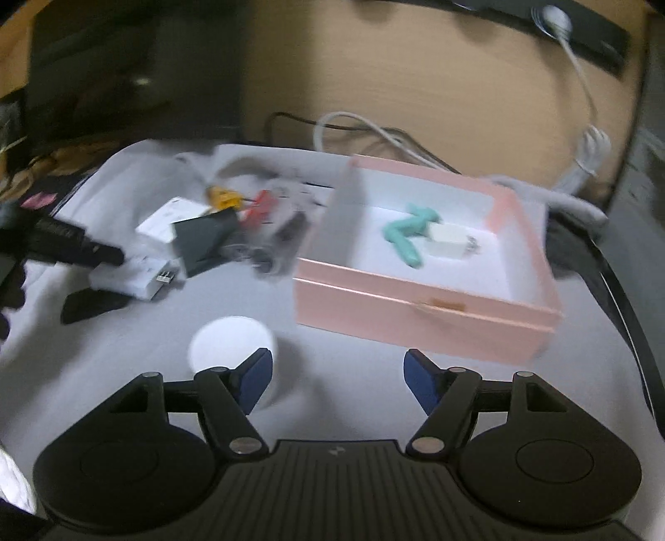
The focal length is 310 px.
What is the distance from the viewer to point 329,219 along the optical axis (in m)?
0.26

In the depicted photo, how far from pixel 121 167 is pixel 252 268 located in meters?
0.27

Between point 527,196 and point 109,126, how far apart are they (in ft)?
2.24

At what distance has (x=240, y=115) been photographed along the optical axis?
338mm

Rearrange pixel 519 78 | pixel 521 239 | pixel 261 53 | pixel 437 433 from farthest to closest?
pixel 261 53
pixel 519 78
pixel 521 239
pixel 437 433

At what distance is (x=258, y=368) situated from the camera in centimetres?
11.3

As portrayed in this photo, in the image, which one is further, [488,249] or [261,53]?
[261,53]

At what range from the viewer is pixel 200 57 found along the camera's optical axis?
29.4cm

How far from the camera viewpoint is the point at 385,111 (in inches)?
16.18

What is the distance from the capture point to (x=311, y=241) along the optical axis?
218 millimetres

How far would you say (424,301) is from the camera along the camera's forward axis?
0.20m

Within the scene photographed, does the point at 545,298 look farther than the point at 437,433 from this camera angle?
Yes

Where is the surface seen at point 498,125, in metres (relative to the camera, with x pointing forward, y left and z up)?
(0.368, -0.236, 0.230)

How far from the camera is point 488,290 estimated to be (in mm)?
274

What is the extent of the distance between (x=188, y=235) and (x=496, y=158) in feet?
1.40

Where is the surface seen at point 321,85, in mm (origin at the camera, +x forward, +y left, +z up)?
(409, 23, 303)

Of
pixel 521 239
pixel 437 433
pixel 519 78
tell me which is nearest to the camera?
pixel 437 433

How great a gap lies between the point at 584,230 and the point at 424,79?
313mm

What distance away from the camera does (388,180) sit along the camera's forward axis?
1.111ft

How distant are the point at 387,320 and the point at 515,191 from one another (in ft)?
1.04

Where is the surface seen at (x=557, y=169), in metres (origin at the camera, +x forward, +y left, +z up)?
(0.370, -0.341, 0.175)

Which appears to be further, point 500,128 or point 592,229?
point 500,128
